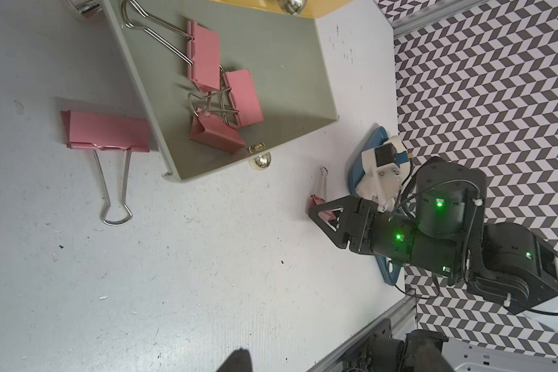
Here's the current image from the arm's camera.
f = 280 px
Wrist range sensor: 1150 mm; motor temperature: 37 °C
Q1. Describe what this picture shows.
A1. A black robot arm reaches across a pale surface near an open, drawer-like container, with pink binder clips both inside it and on the surface around it.

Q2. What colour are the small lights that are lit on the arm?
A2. The small lights are green.

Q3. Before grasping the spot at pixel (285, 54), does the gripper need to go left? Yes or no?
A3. yes

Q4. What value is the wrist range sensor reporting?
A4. The wrist range sensor is reporting 1150 mm.

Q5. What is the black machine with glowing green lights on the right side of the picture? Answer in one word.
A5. Robot

